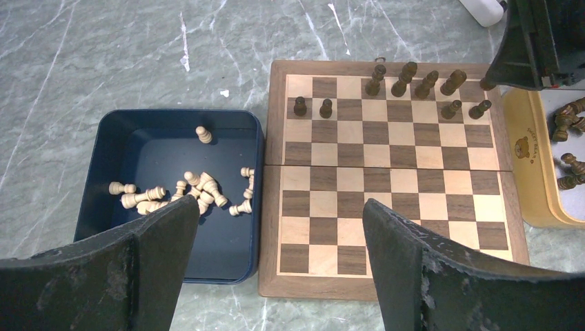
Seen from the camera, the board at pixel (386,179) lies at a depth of three hundred forty-one millimetres.
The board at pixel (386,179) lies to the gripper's right.
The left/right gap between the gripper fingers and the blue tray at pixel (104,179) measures two hundred thirteen millimetres to the left.
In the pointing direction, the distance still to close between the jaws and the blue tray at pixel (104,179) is one hundred twenty-three millimetres.
